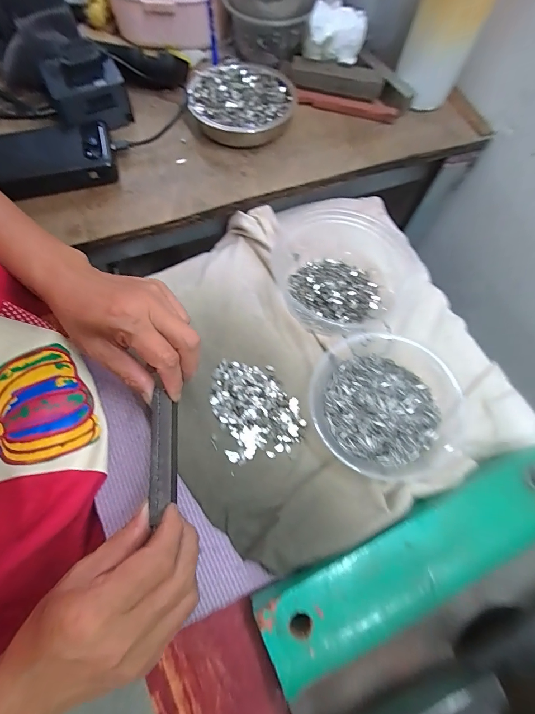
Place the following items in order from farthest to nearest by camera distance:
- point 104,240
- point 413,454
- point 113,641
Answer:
point 104,240 > point 413,454 > point 113,641

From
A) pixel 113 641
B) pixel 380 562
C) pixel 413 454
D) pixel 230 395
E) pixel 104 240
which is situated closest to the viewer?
pixel 113 641

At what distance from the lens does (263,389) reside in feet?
1.049

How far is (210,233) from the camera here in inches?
16.85

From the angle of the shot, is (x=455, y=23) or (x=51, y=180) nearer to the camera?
(x=51, y=180)

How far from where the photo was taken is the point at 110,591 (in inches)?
6.95

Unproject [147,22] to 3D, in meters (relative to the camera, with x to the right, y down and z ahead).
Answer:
(-0.153, -0.421, 0.449)

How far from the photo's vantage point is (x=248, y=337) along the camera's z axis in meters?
0.343

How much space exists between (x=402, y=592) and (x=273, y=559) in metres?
0.088

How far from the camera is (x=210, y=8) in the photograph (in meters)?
0.442

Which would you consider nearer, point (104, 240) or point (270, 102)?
point (104, 240)

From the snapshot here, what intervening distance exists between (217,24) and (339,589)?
2.068ft

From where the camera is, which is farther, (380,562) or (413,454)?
(413,454)

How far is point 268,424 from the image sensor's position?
1.009 feet

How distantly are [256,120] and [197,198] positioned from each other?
11.9 cm

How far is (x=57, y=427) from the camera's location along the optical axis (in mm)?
274

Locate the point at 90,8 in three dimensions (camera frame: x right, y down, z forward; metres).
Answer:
(-0.244, -0.477, 0.485)

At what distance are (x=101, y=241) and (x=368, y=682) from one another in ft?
1.370

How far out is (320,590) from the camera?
0.227 meters

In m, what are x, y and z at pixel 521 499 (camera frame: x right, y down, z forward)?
(0.184, 0.104, 0.254)

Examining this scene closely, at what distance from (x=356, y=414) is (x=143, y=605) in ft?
0.663

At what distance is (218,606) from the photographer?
0.255 meters

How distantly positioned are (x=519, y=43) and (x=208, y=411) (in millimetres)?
495
